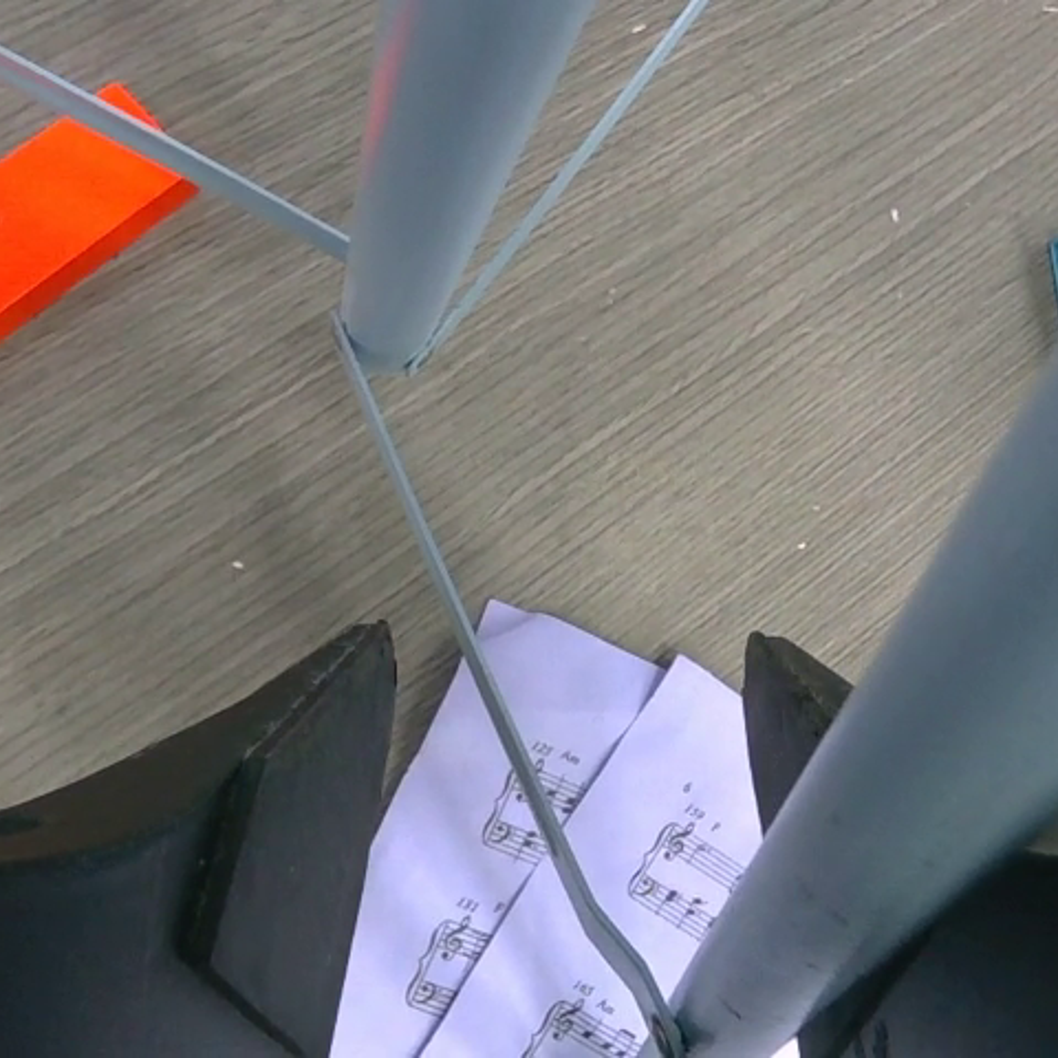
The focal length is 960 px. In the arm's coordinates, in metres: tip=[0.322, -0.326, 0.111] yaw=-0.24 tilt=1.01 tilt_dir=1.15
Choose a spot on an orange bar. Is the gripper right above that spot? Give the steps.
Orange bar: pixel (54, 210)
Spot straight below the gripper: (561, 648)
Offset right in the picture: about -0.094 m
Offset up in the picture: about 0.095 m
Picture right, in the arm's axes = (cos(yaw), sin(yaw)) = (cos(-0.24), sin(-0.24)) = (0.971, -0.238)
Picture up, in the arm's axes = (-sin(yaw), cos(yaw)) = (0.238, 0.971)
Move = offset right * picture right + offset up * picture up = -0.094 * (0.971, -0.238) + 0.095 * (0.238, 0.971) = (-0.069, 0.115) m
Goal = tip + move = (0.322, -0.326) + (-0.069, 0.115) = (0.253, -0.211) m
Length of the move = sqrt((-0.069)^2 + 0.115^2) = 0.134 m
Lined up (within 0.02 m)? 0.134 >= 0.02, so no
